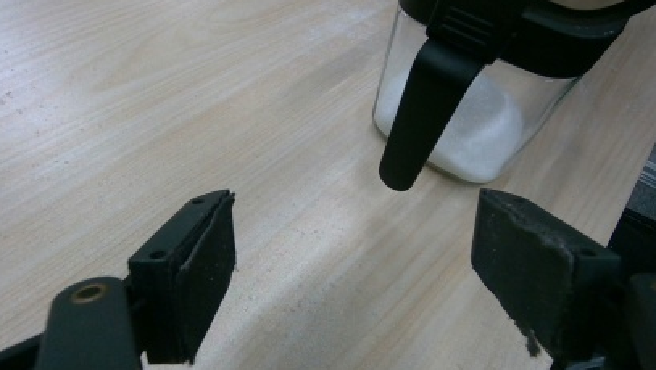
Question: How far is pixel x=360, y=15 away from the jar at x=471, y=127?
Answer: 14.6 cm

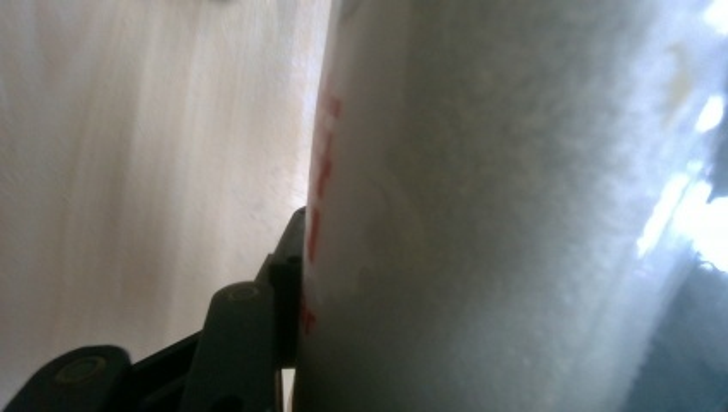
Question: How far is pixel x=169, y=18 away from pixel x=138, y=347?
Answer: 13.3 cm

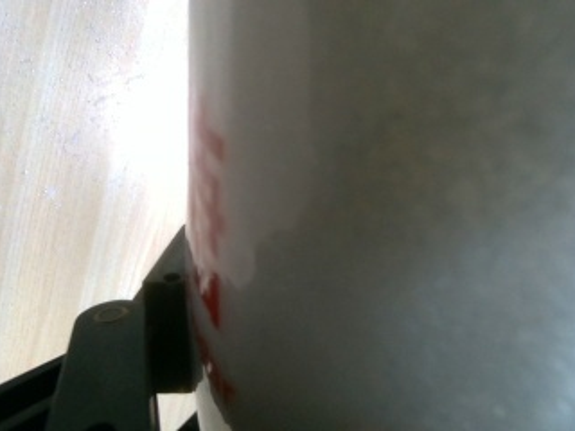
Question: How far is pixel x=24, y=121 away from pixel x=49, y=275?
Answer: 7.7 cm

